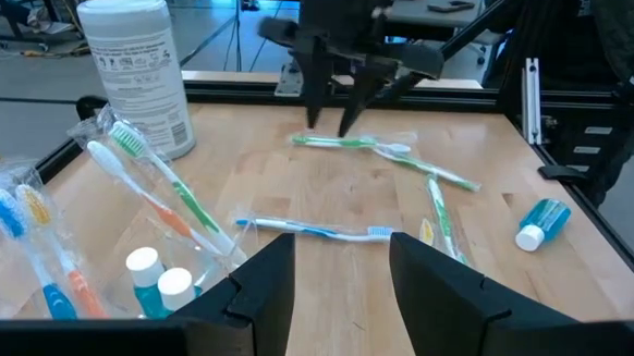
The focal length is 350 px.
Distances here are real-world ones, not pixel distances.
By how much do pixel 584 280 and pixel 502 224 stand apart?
0.09 meters

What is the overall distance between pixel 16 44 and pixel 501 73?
4.74 metres

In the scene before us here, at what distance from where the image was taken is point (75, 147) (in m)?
0.53

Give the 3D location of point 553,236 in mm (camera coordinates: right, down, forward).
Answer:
(264, 66, 396)

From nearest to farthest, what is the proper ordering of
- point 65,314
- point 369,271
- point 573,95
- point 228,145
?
point 65,314, point 369,271, point 228,145, point 573,95

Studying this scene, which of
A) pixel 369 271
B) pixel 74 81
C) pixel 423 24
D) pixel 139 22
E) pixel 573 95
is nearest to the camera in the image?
pixel 369 271

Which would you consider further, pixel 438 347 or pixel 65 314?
pixel 65 314

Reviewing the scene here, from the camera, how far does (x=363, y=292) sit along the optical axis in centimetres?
34.0

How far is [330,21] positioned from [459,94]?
487mm

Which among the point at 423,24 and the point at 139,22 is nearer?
the point at 139,22

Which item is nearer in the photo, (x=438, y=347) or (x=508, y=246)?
(x=438, y=347)

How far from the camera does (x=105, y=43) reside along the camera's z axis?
16.37 inches

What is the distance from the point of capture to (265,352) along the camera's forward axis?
0.07m

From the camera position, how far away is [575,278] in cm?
35.8

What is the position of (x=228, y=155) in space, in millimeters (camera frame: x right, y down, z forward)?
(-137, -35, 541)

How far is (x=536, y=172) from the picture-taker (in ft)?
1.68

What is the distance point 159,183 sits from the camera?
0.930ft

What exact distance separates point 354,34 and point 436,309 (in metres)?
0.28

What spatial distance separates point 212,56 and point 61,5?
1.88m

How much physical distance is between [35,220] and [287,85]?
1.836ft

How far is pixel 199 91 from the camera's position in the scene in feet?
2.30

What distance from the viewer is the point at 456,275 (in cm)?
7.6

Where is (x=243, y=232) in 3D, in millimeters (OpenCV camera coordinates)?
(-85, 63, 405)
